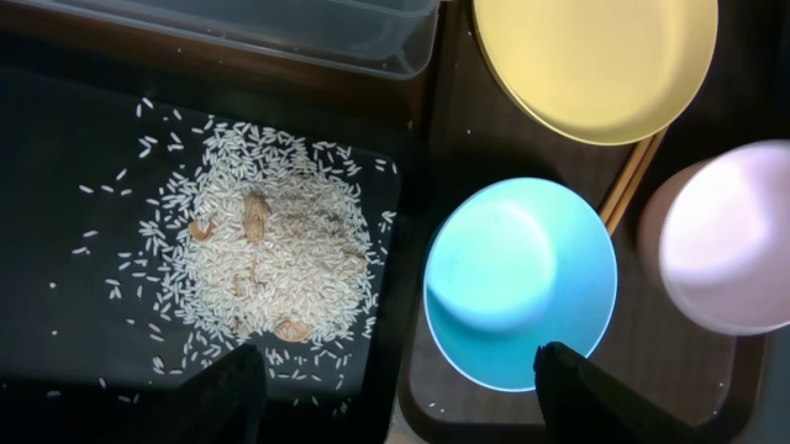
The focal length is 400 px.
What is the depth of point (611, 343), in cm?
29.2
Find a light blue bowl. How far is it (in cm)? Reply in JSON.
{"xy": [520, 279], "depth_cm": 26.6}
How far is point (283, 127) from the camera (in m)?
0.229
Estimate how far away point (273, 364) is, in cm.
23.7
